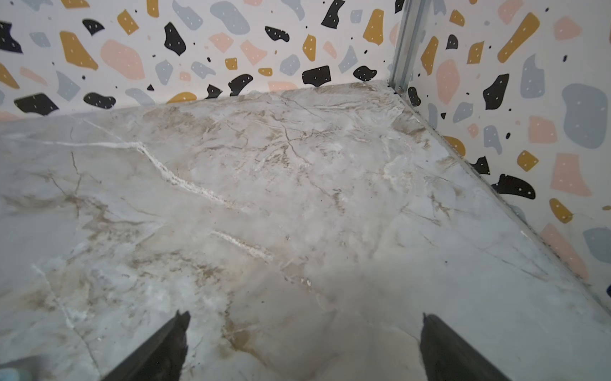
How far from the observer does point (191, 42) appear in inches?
15.85

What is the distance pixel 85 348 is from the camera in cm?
17.3

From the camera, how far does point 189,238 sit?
0.233 m

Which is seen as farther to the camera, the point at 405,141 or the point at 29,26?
the point at 29,26

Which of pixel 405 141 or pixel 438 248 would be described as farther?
pixel 405 141

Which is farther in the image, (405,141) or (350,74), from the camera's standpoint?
(350,74)

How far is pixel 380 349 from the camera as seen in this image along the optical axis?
17.0 centimetres

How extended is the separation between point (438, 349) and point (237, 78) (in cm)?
47.8

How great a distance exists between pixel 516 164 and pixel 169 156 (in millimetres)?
445

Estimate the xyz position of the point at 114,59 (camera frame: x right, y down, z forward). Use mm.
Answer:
(-316, -204, 399)

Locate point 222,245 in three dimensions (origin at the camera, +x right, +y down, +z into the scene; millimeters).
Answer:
(-78, 49, 227)

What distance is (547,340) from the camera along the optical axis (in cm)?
17.2

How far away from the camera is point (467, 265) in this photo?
0.210 meters

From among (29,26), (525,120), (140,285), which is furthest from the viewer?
(29,26)

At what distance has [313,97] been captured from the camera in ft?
1.385

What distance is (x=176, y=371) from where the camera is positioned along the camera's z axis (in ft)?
0.280

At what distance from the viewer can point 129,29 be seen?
377 mm

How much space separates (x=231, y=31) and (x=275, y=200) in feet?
1.015

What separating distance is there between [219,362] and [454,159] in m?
0.320

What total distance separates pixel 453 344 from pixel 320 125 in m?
0.318

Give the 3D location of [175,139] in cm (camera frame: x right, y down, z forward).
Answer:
(-18.6, -6.8, 34.4)

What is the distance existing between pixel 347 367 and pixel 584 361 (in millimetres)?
161

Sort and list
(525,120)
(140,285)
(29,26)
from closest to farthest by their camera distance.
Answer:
(140,285), (525,120), (29,26)
